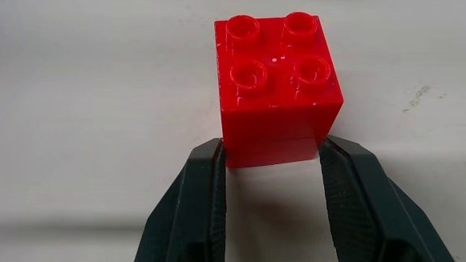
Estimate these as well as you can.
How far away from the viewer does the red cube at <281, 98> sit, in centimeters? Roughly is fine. 8 cm.
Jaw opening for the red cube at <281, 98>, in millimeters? 30 mm.
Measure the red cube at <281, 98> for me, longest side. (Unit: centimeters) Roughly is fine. 4 cm.
